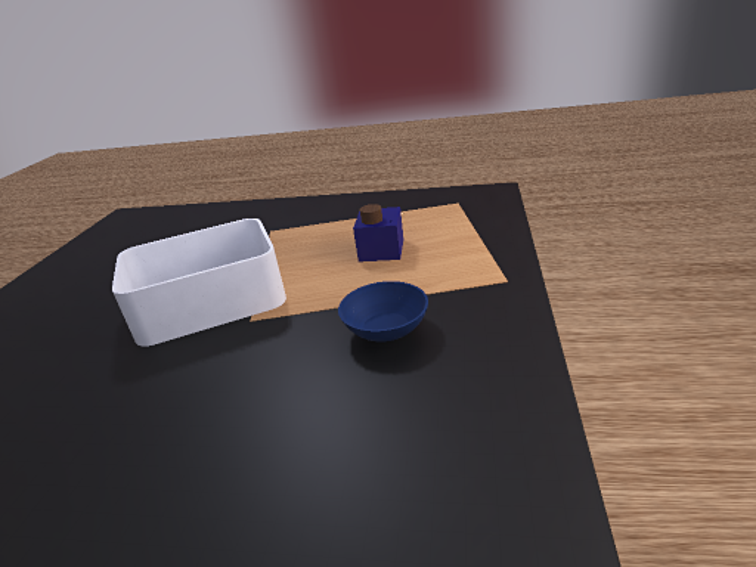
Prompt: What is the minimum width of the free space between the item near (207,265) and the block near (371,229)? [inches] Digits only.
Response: 5.1

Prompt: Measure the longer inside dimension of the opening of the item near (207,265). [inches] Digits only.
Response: 8.0

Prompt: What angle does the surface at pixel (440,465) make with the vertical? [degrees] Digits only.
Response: 90

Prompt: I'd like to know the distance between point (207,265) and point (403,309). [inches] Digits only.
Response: 13.7

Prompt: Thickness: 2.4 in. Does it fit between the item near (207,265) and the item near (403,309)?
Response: yep

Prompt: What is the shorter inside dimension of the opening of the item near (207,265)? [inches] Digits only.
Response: 5.7

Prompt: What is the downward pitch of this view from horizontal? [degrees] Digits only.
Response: 30

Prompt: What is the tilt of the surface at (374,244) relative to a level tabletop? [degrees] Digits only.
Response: 90

